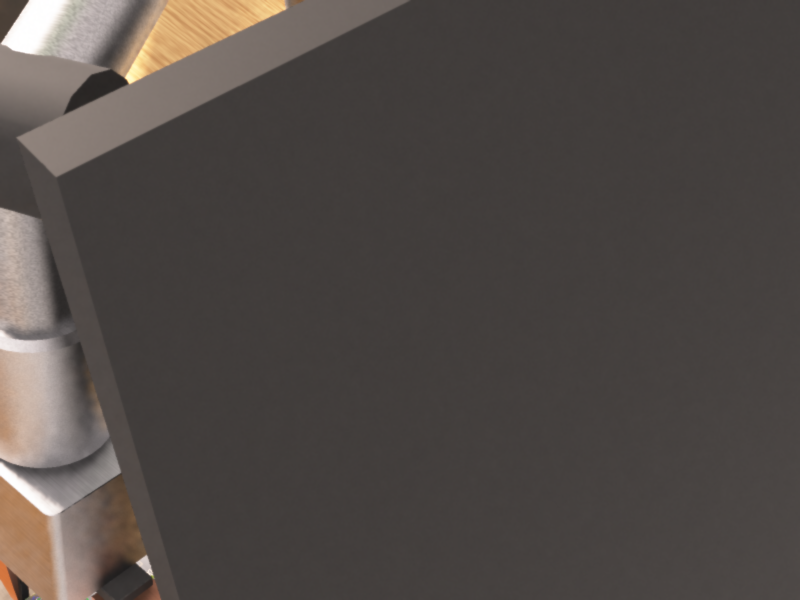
Find the distance between the surface at <120, 530> and the camera.
a: 56.4 inches
b: 19.1 inches
c: 11.1 inches
d: 32.8 inches
b
Find the distance between the surface at <35, 267> and the camera.
a: 16.1 inches
b: 34.2 inches
a
Find the distance between the surface at <460, 587> and the camera.
a: 24.5 inches
b: 12.8 inches
a
Find the distance between the surface at <266, 65> and the camera.
a: 7.4 inches
b: 22.5 inches
c: 4.2 inches
d: 12.9 inches
d
Find the distance between the surface at <77, 6> and the camera.
a: 15.9 inches
b: 8.1 inches
a
Find the distance between the surface at <2, 446> and the camera.
a: 9.5 inches
b: 34.1 inches
c: 5.0 inches
d: 18.0 inches
d
